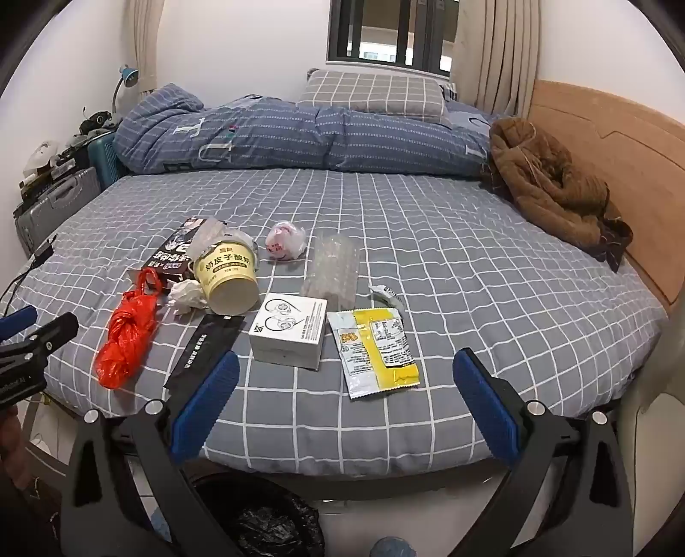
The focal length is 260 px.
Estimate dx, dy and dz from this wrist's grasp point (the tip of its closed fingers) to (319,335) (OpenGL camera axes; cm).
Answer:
(-2.8, -1.7, -11.7)

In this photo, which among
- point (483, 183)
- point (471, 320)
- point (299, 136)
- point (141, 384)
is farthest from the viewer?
point (483, 183)

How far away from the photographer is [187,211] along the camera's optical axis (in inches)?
21.79

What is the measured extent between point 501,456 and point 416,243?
1.465 feet

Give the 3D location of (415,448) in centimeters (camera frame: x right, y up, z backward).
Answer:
(6.8, -17.0, -22.1)

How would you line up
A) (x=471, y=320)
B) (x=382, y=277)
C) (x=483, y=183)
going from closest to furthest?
(x=471, y=320), (x=382, y=277), (x=483, y=183)

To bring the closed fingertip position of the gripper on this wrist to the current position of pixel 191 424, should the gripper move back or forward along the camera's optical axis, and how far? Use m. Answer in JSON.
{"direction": "back", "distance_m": 0.070}

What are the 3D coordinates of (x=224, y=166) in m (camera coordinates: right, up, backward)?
(-0.455, 0.416, -0.835)

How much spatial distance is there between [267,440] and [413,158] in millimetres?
894

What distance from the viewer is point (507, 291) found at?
0.38 meters

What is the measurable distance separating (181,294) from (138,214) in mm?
523

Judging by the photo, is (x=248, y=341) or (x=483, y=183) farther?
(x=483, y=183)

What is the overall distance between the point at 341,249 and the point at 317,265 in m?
0.05

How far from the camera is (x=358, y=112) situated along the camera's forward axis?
792 millimetres

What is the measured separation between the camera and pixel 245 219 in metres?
0.52

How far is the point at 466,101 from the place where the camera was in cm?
101.9

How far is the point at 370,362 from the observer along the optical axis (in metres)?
0.26

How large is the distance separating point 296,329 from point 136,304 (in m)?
0.21

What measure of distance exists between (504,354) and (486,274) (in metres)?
0.17

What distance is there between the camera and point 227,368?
89 mm

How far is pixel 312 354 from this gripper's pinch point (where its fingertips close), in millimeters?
126

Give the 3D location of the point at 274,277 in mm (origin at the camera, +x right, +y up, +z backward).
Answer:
(-109, 3, -378)

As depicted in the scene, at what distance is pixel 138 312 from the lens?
242mm

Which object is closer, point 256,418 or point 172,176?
point 256,418

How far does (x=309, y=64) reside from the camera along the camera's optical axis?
38.02 inches

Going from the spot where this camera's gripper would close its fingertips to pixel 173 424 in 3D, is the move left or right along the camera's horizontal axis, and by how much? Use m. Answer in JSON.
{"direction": "left", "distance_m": 0.050}

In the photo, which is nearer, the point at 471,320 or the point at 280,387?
the point at 280,387
